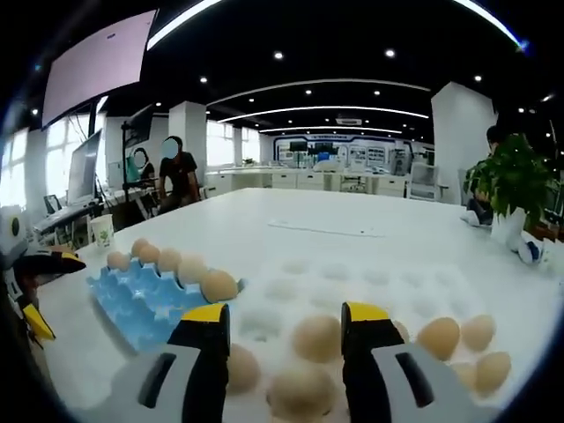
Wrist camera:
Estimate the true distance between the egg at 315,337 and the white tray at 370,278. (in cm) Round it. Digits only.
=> 12
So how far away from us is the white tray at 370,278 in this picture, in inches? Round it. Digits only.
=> 8
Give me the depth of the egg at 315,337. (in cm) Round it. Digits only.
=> 12
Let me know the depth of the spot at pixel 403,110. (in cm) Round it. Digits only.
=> 372
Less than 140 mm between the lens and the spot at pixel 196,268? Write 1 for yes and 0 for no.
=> 0
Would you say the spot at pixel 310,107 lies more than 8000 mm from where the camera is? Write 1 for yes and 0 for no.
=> 0
